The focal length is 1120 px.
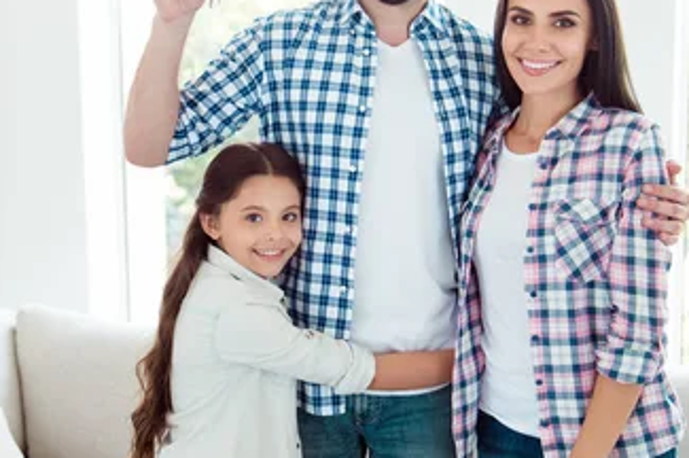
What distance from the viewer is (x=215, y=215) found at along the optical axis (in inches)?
68.3

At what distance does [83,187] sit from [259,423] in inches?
90.5

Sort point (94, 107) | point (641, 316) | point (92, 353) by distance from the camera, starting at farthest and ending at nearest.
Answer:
point (94, 107) > point (92, 353) > point (641, 316)

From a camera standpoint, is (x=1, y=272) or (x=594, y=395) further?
(x=1, y=272)

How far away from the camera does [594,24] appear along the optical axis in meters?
1.63

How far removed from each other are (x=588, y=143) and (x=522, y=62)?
6.0 inches

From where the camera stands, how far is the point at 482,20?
10.7 ft

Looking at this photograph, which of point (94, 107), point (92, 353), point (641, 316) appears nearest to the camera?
point (641, 316)

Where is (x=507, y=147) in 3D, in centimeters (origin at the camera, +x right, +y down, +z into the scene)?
(24, -12, 170)

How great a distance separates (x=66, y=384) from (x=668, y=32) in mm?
1884

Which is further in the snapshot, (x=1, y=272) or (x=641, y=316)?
(x=1, y=272)

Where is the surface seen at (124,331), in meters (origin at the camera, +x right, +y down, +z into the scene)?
(-0.60, 0.28, 3.03)

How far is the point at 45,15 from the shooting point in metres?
3.81

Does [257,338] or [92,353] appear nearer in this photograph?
[257,338]

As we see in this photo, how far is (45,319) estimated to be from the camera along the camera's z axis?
308 cm

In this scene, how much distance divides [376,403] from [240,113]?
503 mm

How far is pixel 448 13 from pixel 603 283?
52cm

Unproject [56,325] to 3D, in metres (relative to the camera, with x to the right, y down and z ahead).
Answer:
(-0.80, 0.27, 3.06)

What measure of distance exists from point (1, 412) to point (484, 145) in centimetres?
157

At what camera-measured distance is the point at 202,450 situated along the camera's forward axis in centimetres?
170

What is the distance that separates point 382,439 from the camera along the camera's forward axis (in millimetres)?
1744

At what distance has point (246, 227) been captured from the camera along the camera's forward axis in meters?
1.69

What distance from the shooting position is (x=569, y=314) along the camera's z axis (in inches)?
61.8
